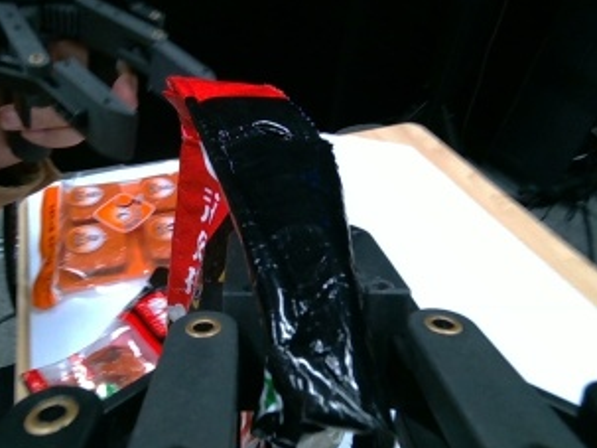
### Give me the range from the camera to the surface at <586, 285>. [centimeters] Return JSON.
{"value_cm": 48.4}

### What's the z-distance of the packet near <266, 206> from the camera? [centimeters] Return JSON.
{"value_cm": 8.9}

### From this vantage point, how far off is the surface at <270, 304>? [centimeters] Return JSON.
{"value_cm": 7.5}

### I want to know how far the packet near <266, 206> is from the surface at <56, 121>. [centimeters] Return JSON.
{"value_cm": 18.9}

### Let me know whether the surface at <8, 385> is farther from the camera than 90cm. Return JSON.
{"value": false}

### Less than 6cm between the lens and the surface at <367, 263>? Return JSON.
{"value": false}

